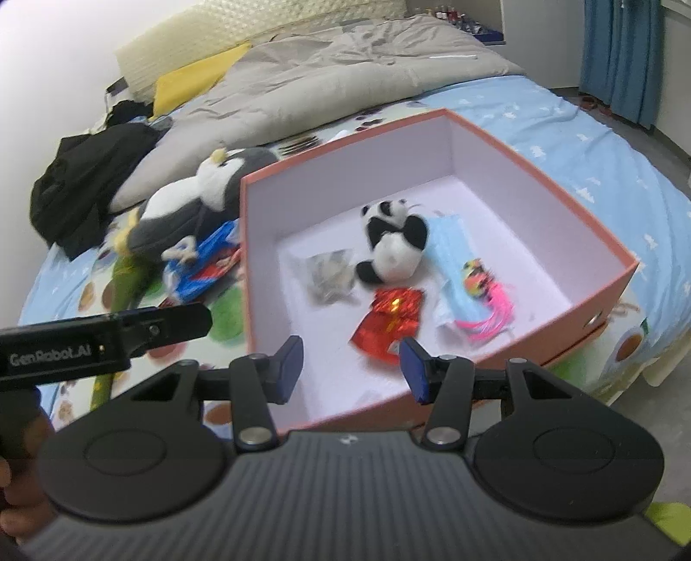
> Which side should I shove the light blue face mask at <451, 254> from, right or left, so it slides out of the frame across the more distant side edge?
right
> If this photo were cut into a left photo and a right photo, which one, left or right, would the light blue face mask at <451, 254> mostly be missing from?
left
